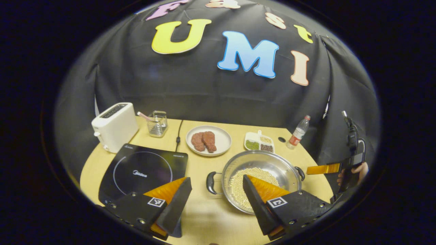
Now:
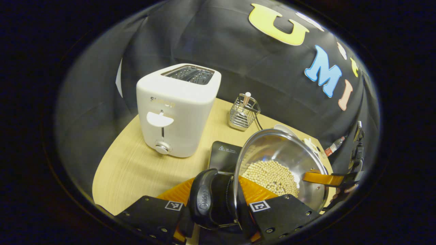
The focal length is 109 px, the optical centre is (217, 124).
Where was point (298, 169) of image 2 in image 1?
[273, 168]
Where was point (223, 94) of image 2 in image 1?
hidden
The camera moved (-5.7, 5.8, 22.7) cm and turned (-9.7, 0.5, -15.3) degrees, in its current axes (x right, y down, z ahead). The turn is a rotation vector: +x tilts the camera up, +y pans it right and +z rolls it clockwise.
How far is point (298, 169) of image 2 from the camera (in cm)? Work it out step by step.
Match in image 1: (273, 168)
Lens distortion: too large to triangulate
Estimated depth: about 21.8 cm
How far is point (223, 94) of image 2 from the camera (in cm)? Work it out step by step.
Match in image 1: hidden, so can't triangulate
Estimated depth: about 54.0 cm
